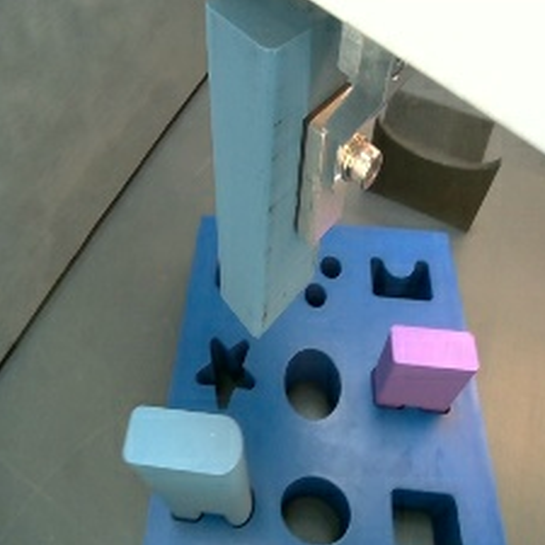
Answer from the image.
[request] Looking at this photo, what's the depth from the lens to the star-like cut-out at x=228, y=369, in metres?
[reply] Roughly 0.323 metres from the viewpoint.
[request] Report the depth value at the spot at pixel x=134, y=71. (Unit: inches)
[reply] Around 17.9 inches.
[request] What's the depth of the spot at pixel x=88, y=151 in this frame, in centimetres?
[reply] Estimated at 41.2 centimetres.
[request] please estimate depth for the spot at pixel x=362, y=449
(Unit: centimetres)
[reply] The camera is 26.6 centimetres from the spot at pixel x=362, y=449.
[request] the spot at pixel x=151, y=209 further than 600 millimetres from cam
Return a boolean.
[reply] False
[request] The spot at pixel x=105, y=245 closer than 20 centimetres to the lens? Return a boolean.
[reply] False
